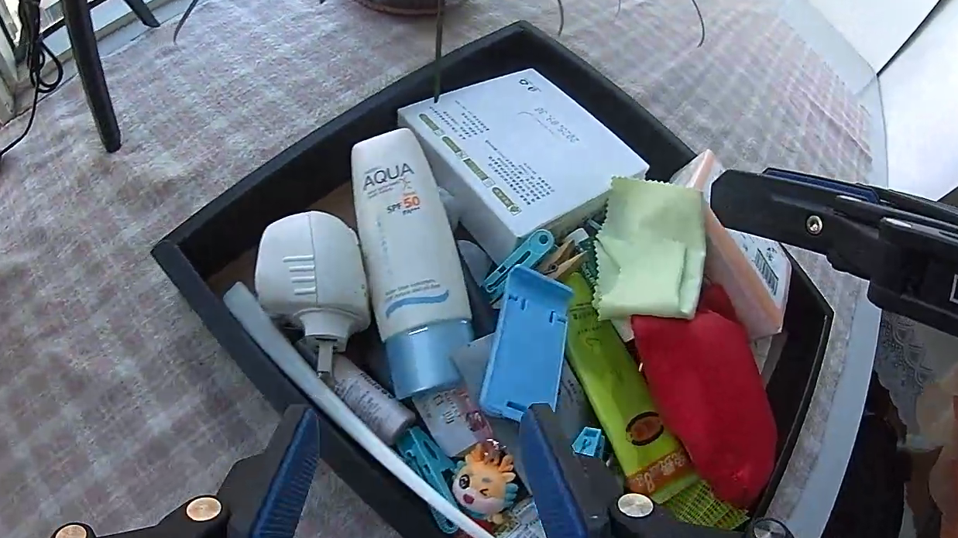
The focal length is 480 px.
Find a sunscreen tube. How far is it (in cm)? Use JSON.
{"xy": [408, 245], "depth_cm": 22.9}
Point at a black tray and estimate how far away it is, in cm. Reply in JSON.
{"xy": [242, 222], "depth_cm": 24.3}
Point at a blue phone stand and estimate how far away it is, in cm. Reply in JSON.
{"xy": [523, 342], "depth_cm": 22.2}
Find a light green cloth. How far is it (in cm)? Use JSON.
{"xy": [647, 251], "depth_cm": 24.6}
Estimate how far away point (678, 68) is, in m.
0.426
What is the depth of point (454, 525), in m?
0.193
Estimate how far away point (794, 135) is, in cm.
43.8
